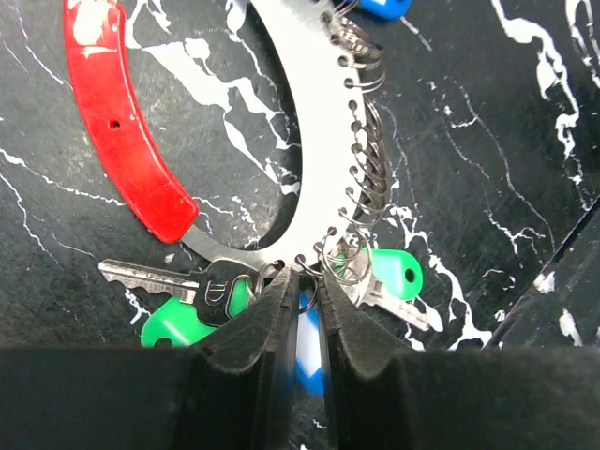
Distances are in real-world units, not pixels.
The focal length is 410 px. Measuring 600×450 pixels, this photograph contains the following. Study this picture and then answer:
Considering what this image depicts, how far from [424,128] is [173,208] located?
11.3 centimetres

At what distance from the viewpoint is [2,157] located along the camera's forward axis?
0.405 feet

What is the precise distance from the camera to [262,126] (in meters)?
0.152

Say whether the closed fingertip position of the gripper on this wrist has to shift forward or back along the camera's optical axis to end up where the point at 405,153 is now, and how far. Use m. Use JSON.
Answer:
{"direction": "forward", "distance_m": 0.027}

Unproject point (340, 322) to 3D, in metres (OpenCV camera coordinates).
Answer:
(0.009, 0.022, 0.092)

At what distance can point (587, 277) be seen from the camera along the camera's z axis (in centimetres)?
23.0

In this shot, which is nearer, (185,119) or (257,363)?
(257,363)

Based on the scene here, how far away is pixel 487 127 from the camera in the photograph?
0.634 feet

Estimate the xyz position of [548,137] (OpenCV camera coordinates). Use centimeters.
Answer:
(13.2, -4.6, 20.9)

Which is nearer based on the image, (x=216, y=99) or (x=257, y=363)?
(x=257, y=363)

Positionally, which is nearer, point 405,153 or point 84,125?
point 84,125

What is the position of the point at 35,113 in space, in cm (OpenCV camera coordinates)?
(-8.1, -3.4, 12.6)

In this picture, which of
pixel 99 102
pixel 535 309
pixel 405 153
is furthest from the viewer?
pixel 535 309

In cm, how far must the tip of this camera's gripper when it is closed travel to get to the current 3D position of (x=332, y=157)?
4.6

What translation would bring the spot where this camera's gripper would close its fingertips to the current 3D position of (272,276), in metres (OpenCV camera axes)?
(-0.012, 0.000, 0.001)

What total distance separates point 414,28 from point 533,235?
0.400 ft

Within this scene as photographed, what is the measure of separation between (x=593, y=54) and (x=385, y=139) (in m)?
0.148

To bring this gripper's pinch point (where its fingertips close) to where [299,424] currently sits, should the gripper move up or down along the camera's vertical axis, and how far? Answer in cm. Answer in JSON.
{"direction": "down", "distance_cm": 6.2}

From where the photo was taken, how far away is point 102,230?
134mm

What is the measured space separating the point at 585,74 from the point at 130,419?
27.2cm

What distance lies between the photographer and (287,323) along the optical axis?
105mm

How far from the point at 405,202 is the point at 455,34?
8.2 cm

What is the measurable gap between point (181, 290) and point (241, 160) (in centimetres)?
5.1

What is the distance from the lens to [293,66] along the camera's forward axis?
15.0 centimetres

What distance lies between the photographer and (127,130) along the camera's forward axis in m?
0.132

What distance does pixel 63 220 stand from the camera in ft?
0.427

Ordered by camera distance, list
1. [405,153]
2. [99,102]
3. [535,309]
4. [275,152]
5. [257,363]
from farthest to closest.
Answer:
[535,309]
[405,153]
[275,152]
[99,102]
[257,363]
